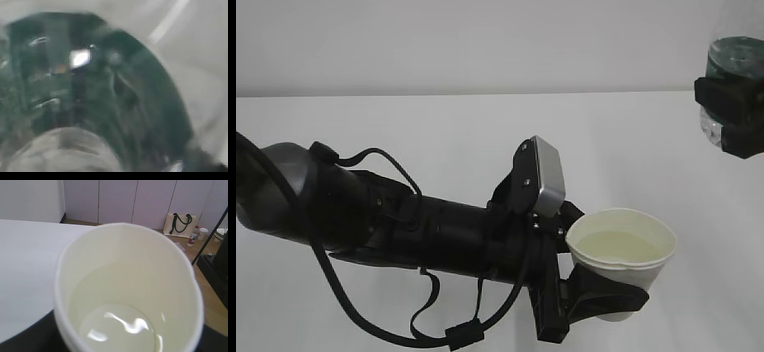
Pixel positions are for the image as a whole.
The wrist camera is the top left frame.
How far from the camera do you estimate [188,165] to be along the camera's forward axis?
87 mm

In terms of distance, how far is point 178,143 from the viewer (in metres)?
0.098

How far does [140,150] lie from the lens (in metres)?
0.111

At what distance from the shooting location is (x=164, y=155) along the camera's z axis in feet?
0.306

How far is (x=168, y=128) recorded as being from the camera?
104 millimetres

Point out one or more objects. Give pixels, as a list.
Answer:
- bottle [50, 52]
